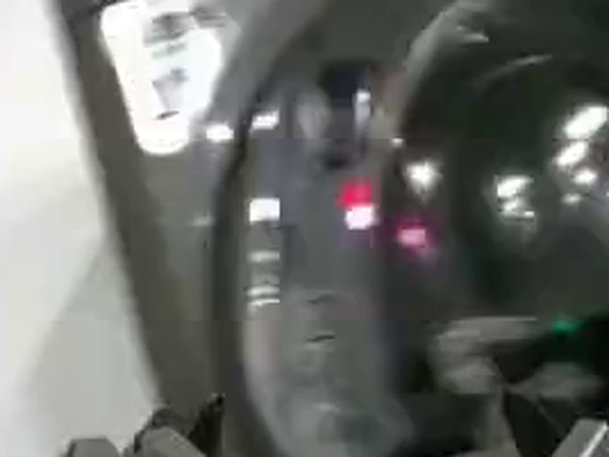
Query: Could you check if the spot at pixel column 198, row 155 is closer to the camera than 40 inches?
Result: yes
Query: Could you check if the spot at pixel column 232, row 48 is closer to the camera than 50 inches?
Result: yes
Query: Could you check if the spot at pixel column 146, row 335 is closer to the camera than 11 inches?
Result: no
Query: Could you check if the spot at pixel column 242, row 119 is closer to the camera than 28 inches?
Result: yes
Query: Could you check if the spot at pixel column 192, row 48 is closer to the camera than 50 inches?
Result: yes
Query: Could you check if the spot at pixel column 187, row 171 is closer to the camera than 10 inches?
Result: no
